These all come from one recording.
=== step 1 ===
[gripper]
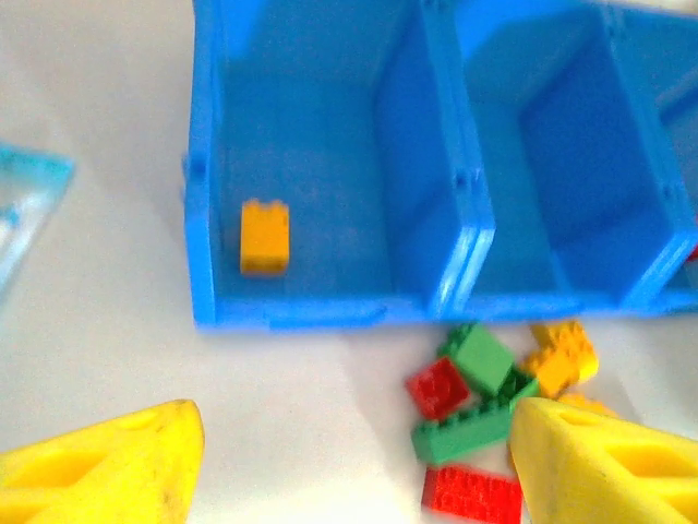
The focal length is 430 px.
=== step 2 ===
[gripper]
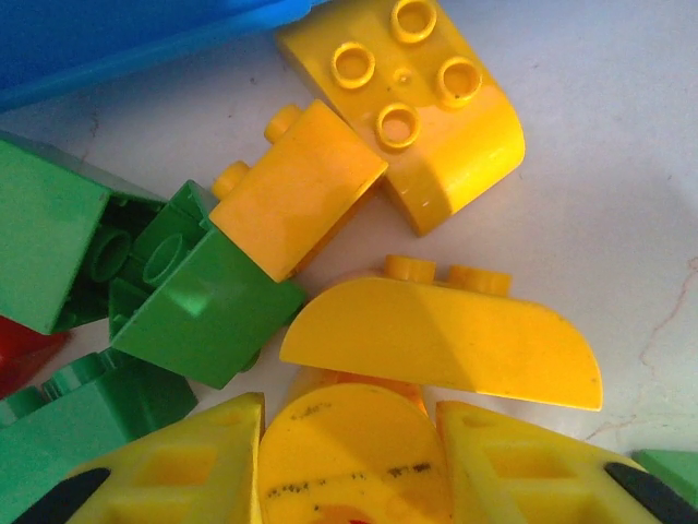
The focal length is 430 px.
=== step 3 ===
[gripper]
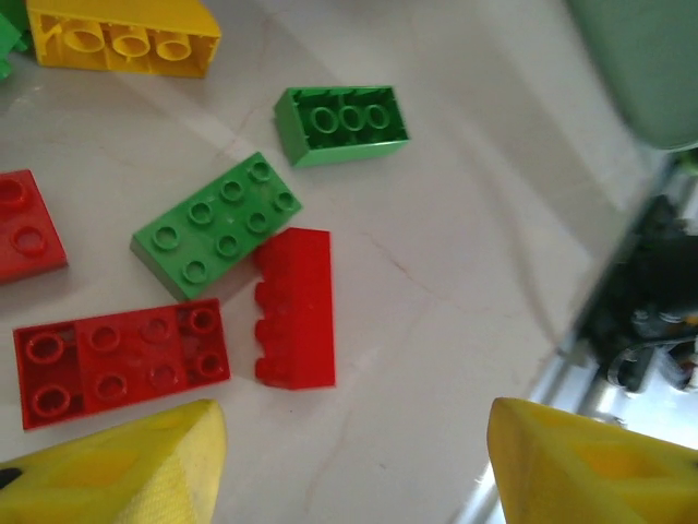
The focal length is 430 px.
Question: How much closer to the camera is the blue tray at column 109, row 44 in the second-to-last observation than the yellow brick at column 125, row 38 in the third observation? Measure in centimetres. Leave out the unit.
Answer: 8.3

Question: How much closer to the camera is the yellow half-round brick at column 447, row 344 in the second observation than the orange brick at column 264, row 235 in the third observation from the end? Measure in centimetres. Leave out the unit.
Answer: 20.1

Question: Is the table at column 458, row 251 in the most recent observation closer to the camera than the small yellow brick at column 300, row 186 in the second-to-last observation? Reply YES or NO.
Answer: NO

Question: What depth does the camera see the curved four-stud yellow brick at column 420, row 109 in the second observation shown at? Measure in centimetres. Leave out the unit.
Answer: 9.1

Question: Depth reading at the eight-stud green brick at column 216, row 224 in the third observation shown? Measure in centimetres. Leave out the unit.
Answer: 16.8

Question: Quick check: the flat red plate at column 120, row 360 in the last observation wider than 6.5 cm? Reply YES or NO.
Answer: NO

